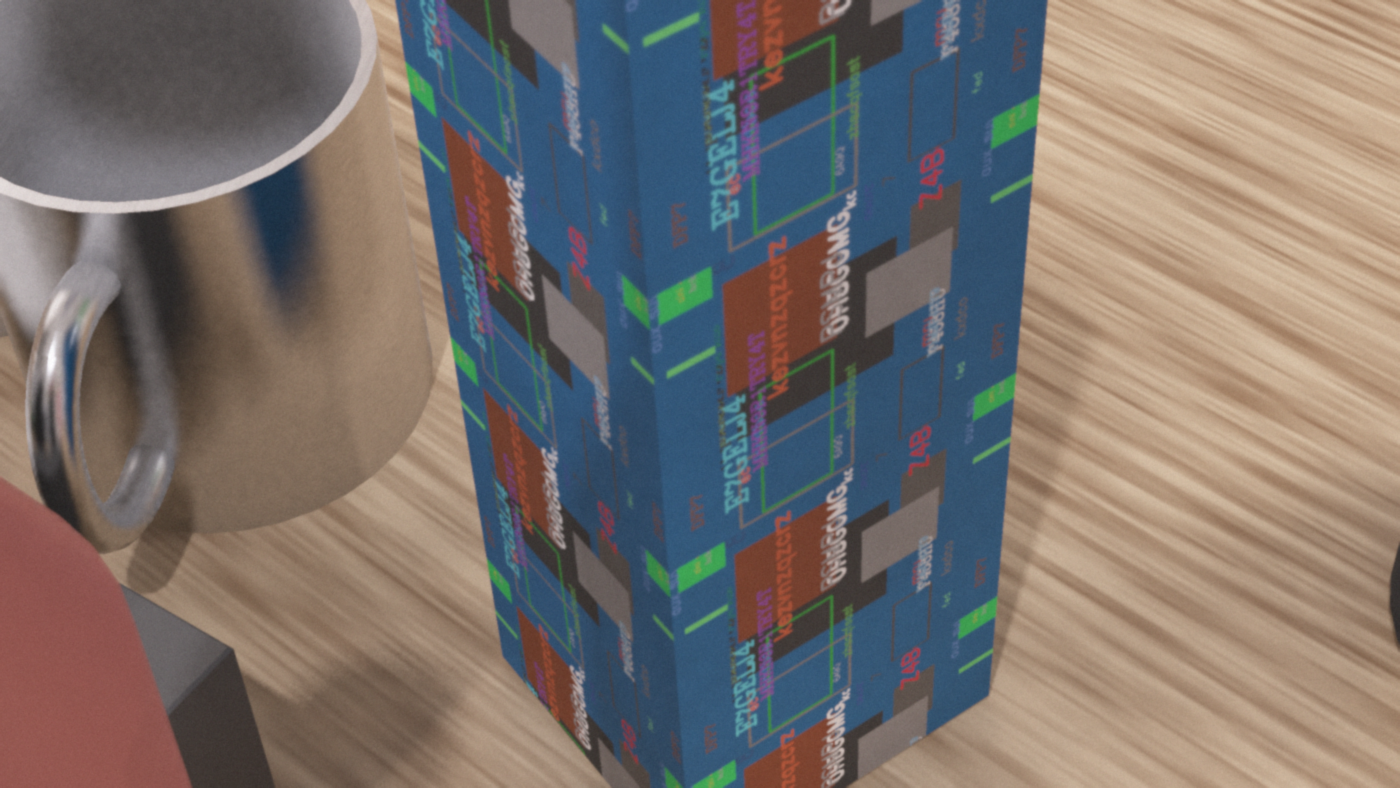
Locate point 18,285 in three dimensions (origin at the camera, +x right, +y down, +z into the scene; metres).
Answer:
(-0.135, -0.022, 0.476)

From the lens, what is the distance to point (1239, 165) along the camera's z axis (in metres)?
0.585

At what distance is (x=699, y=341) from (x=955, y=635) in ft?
0.416

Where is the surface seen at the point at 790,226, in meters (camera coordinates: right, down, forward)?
(0.013, -0.024, 0.348)

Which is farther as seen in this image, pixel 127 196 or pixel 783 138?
pixel 127 196

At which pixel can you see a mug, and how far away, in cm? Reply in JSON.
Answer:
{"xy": [213, 290], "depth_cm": 46.6}

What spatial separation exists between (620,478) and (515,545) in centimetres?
7.0

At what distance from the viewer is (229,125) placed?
0.545 m

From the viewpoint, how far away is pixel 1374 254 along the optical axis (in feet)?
1.844

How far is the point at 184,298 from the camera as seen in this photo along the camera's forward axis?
1.529 ft

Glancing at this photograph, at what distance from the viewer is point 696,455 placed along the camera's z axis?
14.50 inches

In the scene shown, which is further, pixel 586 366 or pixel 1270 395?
pixel 1270 395

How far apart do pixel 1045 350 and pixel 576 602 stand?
15.9 centimetres

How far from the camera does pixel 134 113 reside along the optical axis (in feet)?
1.761

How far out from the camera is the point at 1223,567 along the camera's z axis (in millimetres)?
500

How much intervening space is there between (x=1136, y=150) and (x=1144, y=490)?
11.1cm

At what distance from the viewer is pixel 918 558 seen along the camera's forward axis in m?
0.429

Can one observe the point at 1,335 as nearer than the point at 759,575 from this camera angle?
No
